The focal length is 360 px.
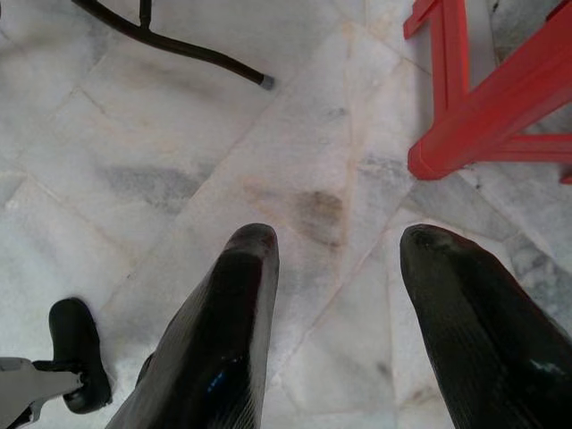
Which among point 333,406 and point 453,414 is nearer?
point 453,414

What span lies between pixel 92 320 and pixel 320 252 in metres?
0.429

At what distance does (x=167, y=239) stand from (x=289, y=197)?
239 millimetres

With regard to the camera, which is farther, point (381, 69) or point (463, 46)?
point (381, 69)

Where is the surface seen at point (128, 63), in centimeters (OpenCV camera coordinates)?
(-31.5, -29.8, 71.4)

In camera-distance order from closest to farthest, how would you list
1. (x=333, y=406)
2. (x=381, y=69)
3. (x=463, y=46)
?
(x=463, y=46)
(x=333, y=406)
(x=381, y=69)

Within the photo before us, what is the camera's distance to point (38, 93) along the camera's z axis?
2.313 feet

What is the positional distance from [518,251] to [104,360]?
0.795 metres

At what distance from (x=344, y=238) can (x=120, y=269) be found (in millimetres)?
417

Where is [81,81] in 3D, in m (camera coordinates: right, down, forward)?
(-0.405, -0.259, 0.708)

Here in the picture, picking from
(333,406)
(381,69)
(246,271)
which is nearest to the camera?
(246,271)

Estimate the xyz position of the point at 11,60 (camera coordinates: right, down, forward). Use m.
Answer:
(-0.549, -0.304, 0.716)

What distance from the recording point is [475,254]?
2.93 inches

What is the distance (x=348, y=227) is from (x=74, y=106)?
58.1 cm

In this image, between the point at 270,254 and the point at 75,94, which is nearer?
the point at 270,254

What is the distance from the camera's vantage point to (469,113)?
0.507m

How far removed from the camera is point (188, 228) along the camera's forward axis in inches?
26.35

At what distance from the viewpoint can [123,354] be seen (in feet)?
2.093

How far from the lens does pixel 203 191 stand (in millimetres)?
679

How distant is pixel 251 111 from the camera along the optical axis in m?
0.702

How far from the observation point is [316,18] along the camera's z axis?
73.3 centimetres

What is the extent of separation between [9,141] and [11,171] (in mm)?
60

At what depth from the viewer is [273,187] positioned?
68.4 centimetres
